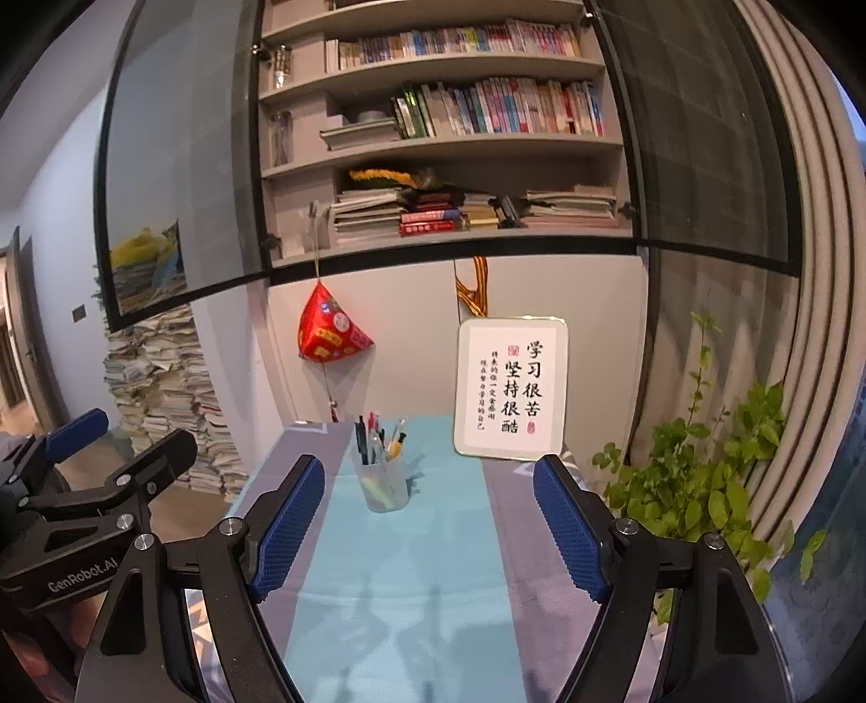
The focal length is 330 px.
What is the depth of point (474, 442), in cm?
56.9
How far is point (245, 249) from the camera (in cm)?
74.6
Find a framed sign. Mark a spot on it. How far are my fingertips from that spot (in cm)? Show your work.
Where the fingertips would meet: pixel (433, 461), depth: about 12.9 cm
Framed sign: pixel (511, 386), depth: about 55.0 cm
Ahead = object depth - fingertip depth = 55.0 - 12.9 = 42.1 cm
Right of the fingertips: about 13.5 cm
Down from the fingertips: about -0.8 cm
Total distance = sqrt(ahead^2 + right^2 + down^2) = sqrt(42.1^2 + 13.5^2 + (-0.8)^2) = 44.2 cm
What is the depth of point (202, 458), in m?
1.131
